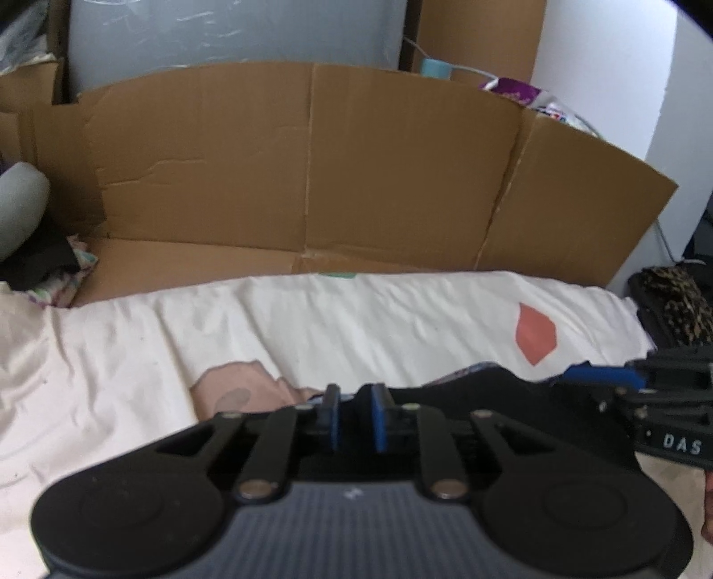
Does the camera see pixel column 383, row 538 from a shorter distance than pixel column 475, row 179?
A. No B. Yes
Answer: B.
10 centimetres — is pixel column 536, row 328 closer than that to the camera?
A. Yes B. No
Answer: B.
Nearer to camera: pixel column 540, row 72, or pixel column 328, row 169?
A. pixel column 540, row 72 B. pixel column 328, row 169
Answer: B.
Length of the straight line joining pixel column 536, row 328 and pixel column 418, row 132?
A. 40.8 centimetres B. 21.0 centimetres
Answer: B.
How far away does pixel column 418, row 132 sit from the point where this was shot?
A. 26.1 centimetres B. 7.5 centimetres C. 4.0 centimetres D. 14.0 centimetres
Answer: A.
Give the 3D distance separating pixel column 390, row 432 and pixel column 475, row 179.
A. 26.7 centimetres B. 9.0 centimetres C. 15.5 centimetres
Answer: A.
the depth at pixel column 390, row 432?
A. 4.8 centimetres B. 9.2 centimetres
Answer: B.
